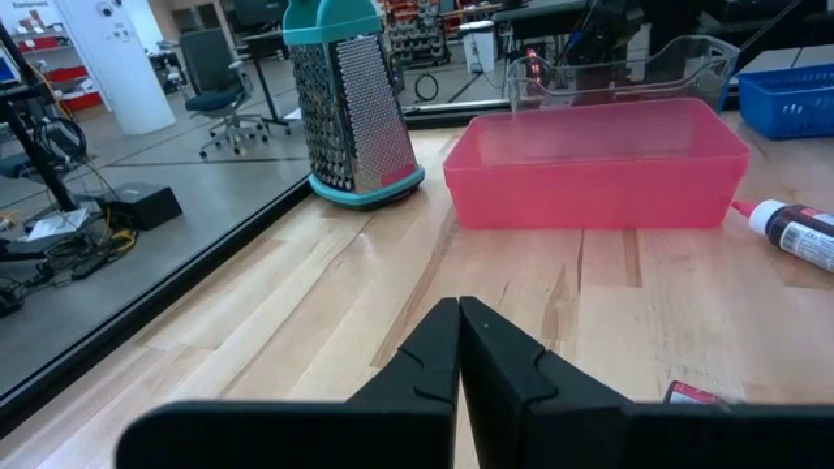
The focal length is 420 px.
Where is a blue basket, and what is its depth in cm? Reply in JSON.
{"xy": [786, 95], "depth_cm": 46.2}
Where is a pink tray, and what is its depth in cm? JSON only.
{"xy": [632, 164], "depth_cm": 34.2}
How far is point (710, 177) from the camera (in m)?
0.33
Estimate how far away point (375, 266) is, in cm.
39.7
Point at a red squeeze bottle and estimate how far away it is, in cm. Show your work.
Location: (798, 228)
Edges: (778, 246), (797, 205)
Size in pixels = sqrt((797 - 778)^2 + (246 - 205)^2) = 45 px
Actual size: about 3.2 cm
Depth = focal length * actual size / size in pixels = 420 * 3.2 / 45 = 29.9 cm
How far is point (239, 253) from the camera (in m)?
0.47
